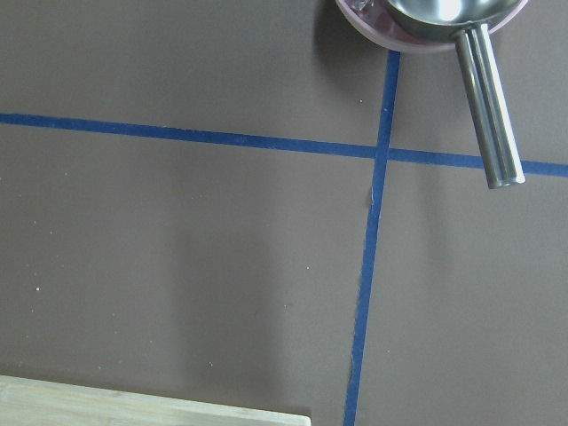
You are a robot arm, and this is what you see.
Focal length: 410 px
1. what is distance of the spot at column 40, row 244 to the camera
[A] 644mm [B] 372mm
[B] 372mm
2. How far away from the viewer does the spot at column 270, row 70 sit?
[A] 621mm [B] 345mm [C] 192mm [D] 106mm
[B] 345mm
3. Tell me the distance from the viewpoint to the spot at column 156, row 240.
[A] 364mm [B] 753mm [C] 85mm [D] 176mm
[A] 364mm
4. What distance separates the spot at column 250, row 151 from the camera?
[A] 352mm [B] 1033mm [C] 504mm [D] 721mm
[A] 352mm
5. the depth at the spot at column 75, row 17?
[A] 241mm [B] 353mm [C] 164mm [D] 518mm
[B] 353mm
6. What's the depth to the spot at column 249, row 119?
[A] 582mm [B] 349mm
[B] 349mm
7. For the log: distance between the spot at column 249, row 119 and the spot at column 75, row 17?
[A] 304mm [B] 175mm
[B] 175mm
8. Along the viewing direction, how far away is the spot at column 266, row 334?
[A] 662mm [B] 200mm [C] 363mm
[C] 363mm
